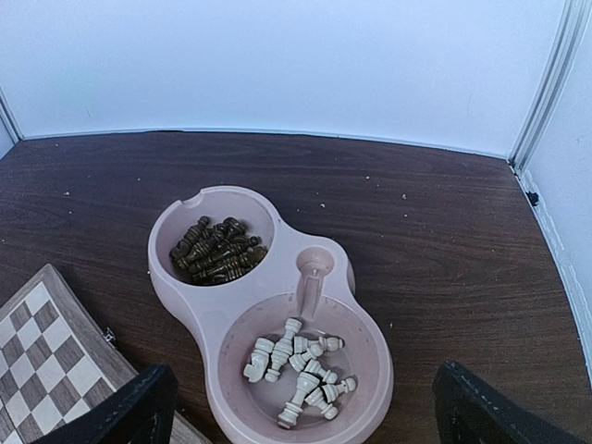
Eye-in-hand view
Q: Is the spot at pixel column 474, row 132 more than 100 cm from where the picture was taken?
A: nope
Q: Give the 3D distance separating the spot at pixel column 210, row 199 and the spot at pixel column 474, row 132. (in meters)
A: 0.460 m
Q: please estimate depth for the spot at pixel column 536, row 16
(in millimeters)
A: 319 mm
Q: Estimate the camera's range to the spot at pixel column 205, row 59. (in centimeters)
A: 45.5 cm
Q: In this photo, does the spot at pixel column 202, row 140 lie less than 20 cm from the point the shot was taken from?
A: nope
